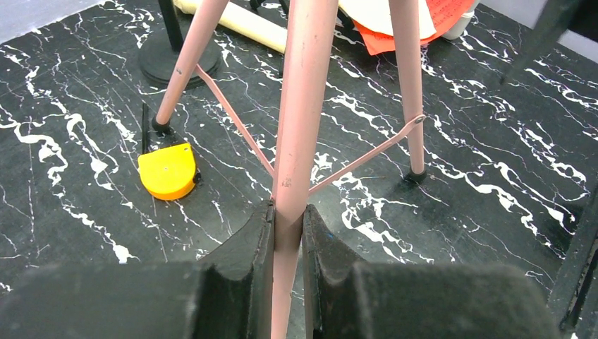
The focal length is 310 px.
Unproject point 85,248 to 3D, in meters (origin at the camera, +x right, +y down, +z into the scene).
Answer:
(-0.200, 0.074, 0.291)

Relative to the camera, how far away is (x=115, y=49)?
1.384 ft

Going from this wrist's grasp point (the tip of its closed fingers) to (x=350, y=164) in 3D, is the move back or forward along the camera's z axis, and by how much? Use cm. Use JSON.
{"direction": "forward", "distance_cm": 19.3}

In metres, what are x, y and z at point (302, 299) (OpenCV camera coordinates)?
(0.009, 0.121, 0.288)

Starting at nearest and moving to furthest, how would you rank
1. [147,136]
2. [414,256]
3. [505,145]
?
[414,256] < [147,136] < [505,145]

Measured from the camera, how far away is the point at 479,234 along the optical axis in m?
0.341

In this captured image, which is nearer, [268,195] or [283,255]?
[283,255]

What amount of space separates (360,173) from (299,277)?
142mm

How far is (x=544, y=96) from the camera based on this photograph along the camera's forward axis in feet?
1.521

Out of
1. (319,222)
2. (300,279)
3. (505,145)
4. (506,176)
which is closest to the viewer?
(319,222)

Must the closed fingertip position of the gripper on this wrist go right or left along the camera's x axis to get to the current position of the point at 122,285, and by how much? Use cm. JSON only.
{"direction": "left", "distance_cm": 1.6}

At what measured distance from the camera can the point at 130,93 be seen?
1.271ft

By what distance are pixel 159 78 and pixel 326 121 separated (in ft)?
0.725

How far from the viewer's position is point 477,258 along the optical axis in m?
0.326

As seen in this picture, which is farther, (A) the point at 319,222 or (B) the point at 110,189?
(B) the point at 110,189

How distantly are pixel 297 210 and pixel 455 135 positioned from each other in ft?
1.186

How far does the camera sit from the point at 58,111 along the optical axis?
36.4 centimetres

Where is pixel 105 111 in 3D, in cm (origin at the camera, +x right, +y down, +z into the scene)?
(-23.1, -7.5, 37.1)

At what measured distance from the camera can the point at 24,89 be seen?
1.227 ft

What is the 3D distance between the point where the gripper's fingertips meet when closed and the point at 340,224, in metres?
0.192

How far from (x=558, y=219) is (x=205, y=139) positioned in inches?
17.03

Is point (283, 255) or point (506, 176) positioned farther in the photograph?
point (506, 176)

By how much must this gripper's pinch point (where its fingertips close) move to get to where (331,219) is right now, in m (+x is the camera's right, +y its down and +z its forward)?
(0.044, 0.033, 0.182)

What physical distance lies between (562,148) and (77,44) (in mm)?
688

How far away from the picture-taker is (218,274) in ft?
0.132

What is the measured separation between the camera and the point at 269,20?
0.485 m

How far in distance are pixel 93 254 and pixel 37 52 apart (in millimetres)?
307
